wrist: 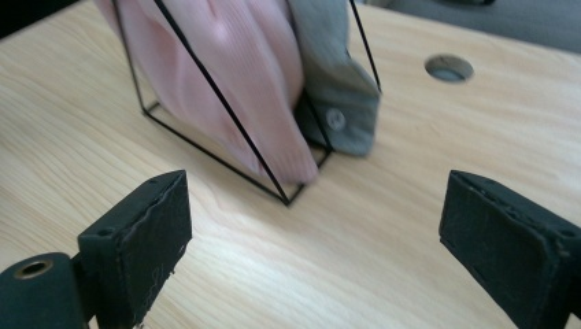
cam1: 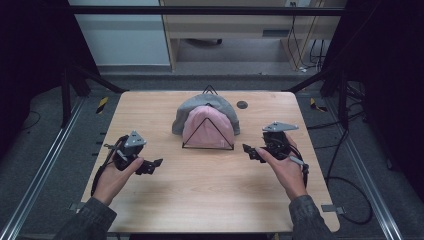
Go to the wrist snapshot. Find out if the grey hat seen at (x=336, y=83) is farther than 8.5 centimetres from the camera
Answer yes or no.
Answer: Yes.
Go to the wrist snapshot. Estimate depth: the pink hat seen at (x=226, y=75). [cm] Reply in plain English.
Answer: Somewhere near 16.3 centimetres.
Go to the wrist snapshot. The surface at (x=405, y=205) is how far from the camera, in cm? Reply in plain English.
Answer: Close to 22.9 centimetres.
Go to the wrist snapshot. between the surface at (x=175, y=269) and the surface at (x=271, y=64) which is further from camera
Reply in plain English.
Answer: The surface at (x=175, y=269) is further away.
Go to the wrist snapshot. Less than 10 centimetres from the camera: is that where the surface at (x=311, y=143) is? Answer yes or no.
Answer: No.
